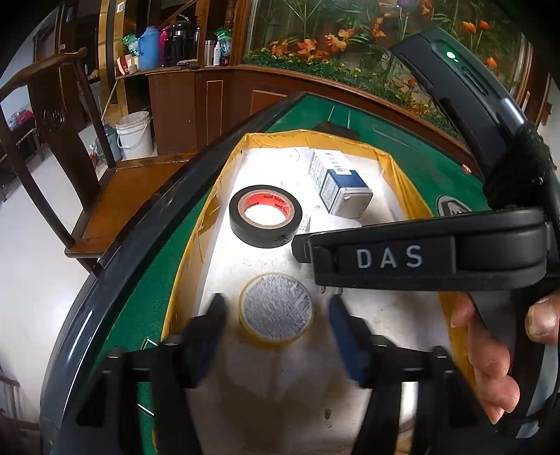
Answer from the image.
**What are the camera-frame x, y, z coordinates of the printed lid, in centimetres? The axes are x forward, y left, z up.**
10.5, 0.0, -3.4

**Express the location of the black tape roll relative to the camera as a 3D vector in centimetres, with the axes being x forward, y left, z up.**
17.9, 0.9, 2.2

